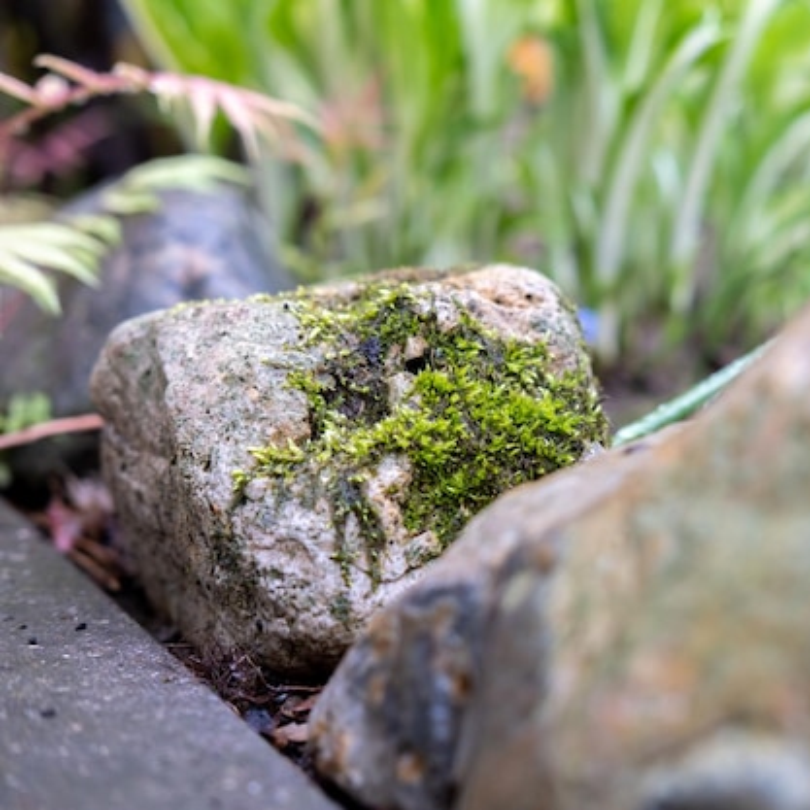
Query: From where the camera sits, does the small stone at pixel 331,445 lie nearer than the surface at 634,595?
Result: No
Query: From where the camera sits, does the surface at 659,624 lie nearer than the surface at 278,546?
Result: Yes
Query: the depth at the surface at 469,424? In inches, please. Digits only.
Result: 19.9
Query: How far would I have to move to get from the small stone at pixel 331,445 to the surface at 278,546 in a straight line? In inches, please. Digits only.
Result: 1.4
Query: Q: distance between the surface at 469,424 and the surface at 634,595? In inches, please. Digits only.
Result: 5.8
